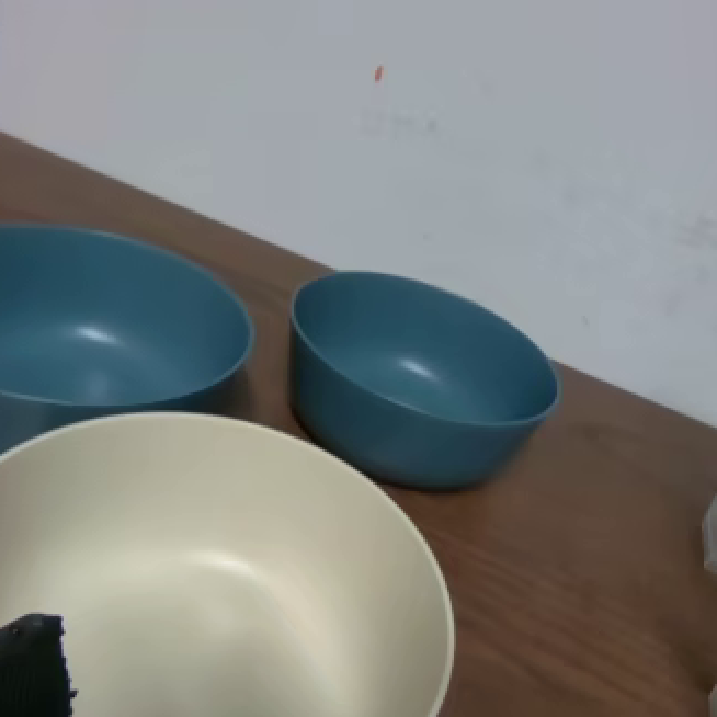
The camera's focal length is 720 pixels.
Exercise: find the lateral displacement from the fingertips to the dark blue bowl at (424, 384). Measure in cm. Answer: right: 2.2 cm
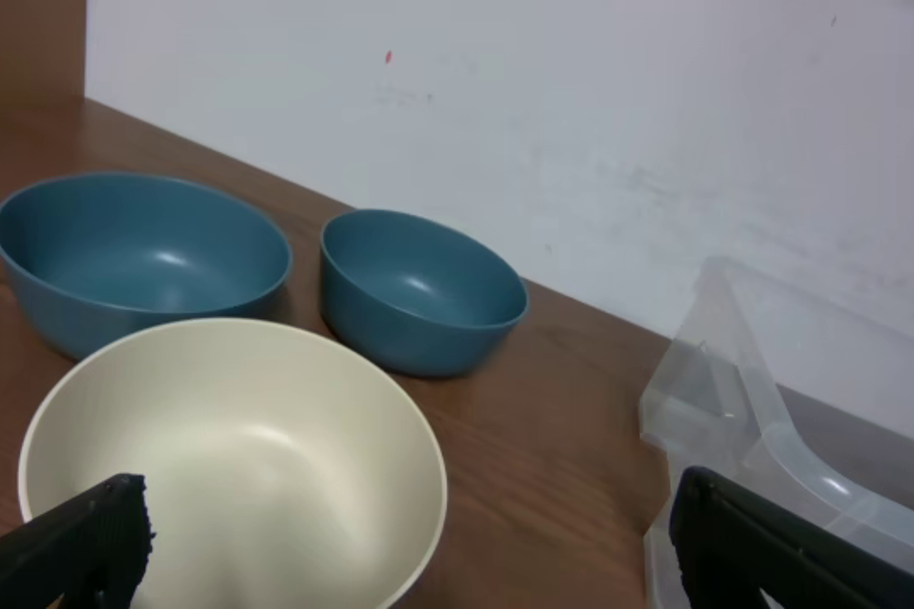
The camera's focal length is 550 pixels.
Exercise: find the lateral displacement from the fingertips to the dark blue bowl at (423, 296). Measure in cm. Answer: right: 2.2 cm
